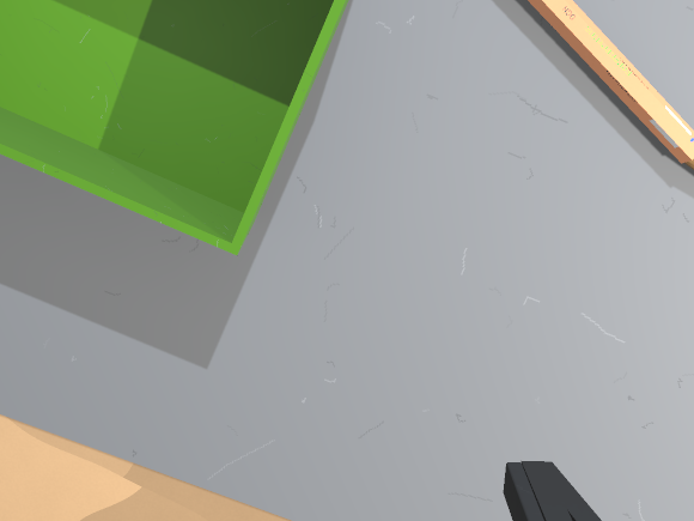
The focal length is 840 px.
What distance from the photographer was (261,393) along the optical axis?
0.252 meters

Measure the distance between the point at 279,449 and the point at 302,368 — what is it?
0.092 ft

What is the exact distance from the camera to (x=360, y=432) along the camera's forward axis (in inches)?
10.06

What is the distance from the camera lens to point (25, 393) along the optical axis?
0.253 m

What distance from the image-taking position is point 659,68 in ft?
0.741

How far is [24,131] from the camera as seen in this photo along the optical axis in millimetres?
216

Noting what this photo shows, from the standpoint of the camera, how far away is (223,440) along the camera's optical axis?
0.257m

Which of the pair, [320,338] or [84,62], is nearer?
[84,62]

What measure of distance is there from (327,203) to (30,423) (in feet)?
0.375

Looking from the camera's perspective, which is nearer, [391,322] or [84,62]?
[84,62]

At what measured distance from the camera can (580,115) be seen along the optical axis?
0.753ft

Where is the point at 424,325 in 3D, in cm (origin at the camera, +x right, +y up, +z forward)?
(2.3, -1.9, 24.6)

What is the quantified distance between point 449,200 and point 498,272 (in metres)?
0.026

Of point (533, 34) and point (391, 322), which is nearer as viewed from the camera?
point (533, 34)

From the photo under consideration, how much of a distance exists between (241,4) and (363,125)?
45mm

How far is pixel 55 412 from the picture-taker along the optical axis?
255 mm

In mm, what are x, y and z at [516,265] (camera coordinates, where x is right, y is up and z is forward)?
(48, -1, 241)
